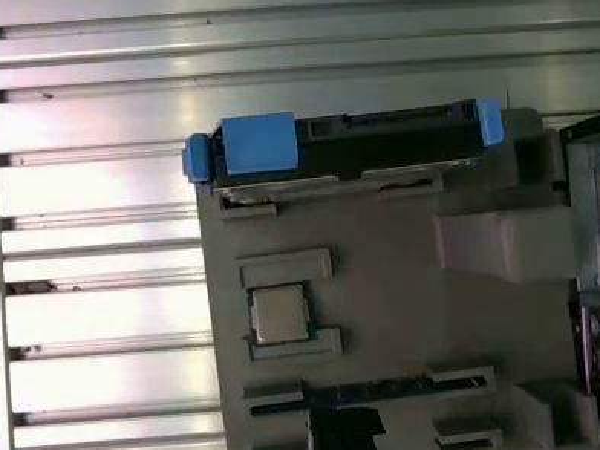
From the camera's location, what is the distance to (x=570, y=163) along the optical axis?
0.372 meters

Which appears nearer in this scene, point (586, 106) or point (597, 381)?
point (597, 381)

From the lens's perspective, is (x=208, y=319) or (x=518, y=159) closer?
(x=518, y=159)

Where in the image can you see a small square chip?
(277,314)

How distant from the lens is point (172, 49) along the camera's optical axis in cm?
37.7

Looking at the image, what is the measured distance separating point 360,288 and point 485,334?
0.269 ft

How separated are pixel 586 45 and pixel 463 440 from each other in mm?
257

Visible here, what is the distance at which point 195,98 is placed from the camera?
37.7cm

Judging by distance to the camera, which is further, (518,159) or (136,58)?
(136,58)

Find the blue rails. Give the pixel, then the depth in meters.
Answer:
(245, 149), 0.217 meters

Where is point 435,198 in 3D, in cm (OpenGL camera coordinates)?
(8.3, 1.7, -37.1)

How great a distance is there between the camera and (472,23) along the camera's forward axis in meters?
0.381

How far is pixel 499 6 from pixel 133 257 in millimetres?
280

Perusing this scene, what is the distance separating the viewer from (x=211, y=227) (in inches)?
14.44

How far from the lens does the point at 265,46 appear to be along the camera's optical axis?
0.378 m

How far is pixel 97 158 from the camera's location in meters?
0.375

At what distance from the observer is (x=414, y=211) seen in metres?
0.370

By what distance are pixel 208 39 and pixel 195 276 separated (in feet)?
0.487

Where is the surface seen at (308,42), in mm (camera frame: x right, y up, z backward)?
(5, 115, -379)
